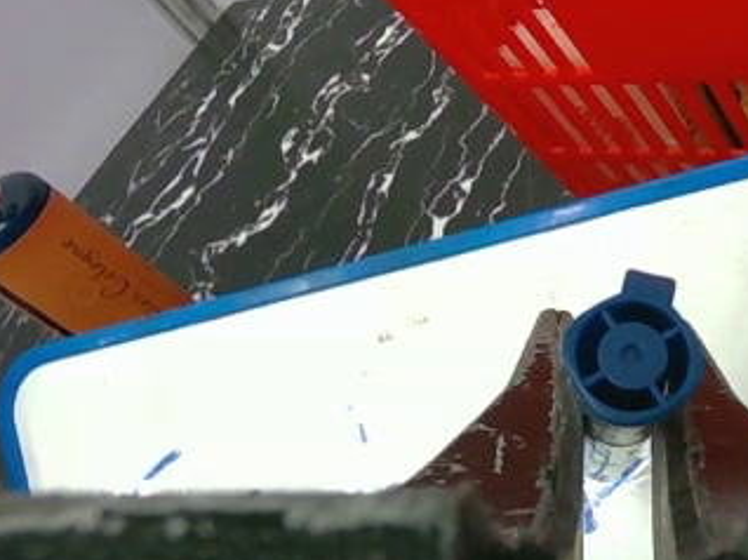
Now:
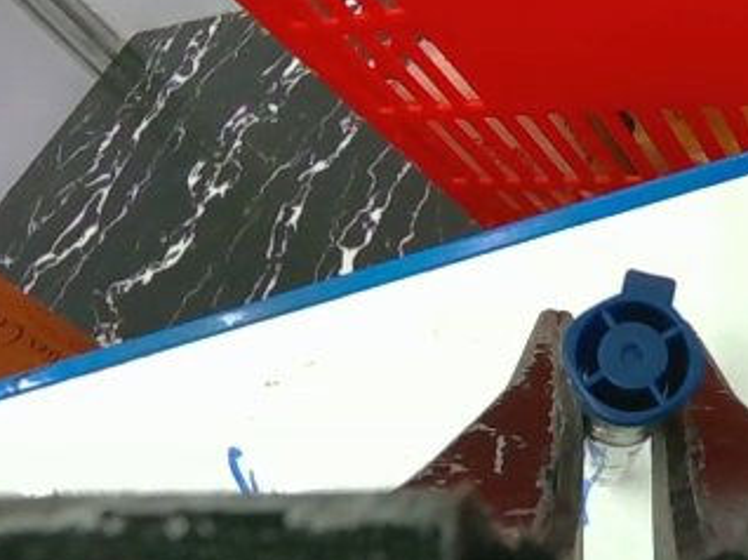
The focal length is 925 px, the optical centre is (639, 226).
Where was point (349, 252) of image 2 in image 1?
[439, 221]
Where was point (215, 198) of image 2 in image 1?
[307, 164]
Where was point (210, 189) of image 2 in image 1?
[303, 155]
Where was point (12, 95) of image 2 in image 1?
[116, 59]
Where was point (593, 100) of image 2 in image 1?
[705, 69]
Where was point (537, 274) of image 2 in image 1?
[657, 238]
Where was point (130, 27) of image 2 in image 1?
out of view
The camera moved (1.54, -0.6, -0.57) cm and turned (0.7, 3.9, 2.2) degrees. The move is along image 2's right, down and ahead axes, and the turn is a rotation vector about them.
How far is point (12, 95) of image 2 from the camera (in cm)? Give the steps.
In image 1: (116, 59)
Lens distortion: too large to triangulate
Depth ≈ 76.5 cm
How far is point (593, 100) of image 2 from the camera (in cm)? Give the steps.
In image 1: (705, 69)
Lens distortion: small
With the camera's turn undone = (705, 69) rotated by (-0.7, -3.9, -2.2) degrees = (636, 80)
Shift in x = 636 - 593 = 43 px
Pixels from centre = 636 - 639 = -3 px
Depth = (focal length · move right - pixels from centre · move ahead) / shift = (925 · 1.54 - (-3) · (-0.57)) / 43 = (1424.5 - 1.71) / 43 = 1422.79 / 43 = 33.1 cm
